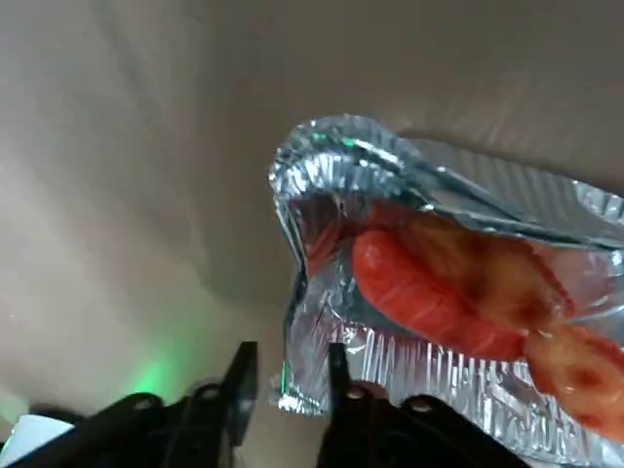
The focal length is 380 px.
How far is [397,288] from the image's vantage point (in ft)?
0.53

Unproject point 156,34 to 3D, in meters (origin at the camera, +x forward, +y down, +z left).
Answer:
(0.128, -0.070, 0.053)

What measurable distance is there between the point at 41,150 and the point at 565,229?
0.726 ft

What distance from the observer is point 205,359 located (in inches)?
11.45

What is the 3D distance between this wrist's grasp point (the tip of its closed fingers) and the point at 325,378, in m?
0.03

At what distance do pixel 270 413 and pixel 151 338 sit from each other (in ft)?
0.43

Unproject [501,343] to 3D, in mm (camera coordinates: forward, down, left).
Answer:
(168, 47, -84)

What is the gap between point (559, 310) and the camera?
0.15 m

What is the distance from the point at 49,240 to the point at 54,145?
3.07 inches

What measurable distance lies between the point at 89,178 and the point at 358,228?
5.26 inches

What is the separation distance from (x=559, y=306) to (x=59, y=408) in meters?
0.55

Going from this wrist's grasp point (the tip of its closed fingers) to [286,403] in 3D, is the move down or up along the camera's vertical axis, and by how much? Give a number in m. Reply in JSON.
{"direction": "down", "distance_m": 0.027}

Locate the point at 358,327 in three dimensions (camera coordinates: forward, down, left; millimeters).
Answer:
(174, 40, -20)

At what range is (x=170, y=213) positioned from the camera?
0.19m

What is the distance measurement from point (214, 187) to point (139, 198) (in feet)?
0.14

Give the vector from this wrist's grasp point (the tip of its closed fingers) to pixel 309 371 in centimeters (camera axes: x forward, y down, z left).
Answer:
(1.8, 1.0, -0.6)

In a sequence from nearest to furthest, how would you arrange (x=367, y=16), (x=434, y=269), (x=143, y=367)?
(x=367, y=16) < (x=434, y=269) < (x=143, y=367)

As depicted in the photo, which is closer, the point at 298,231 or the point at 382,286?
the point at 298,231

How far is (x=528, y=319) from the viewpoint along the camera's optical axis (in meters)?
0.15

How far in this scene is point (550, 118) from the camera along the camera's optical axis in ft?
0.40

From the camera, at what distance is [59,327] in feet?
1.00

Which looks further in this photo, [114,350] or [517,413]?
[114,350]

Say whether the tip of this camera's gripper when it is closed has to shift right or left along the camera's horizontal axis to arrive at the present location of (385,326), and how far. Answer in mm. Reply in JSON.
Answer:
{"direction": "right", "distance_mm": 42}

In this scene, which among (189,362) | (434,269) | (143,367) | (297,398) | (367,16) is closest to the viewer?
(367,16)

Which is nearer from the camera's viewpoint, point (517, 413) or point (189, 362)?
point (517, 413)

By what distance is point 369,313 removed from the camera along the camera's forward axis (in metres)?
0.17

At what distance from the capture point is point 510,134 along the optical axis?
12.7 centimetres
